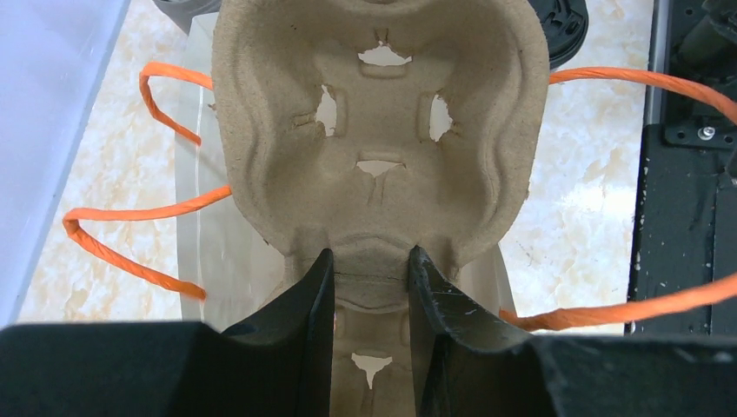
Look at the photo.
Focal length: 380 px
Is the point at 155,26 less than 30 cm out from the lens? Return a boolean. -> False
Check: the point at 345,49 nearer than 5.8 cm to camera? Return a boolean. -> False
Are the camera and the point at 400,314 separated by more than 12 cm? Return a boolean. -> True
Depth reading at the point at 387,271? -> Approx. 14.1 cm
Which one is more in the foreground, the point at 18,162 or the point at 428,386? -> The point at 428,386
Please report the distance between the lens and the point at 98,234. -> Approx. 49.1 cm
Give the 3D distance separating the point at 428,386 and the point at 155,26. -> Approx. 65.0 cm
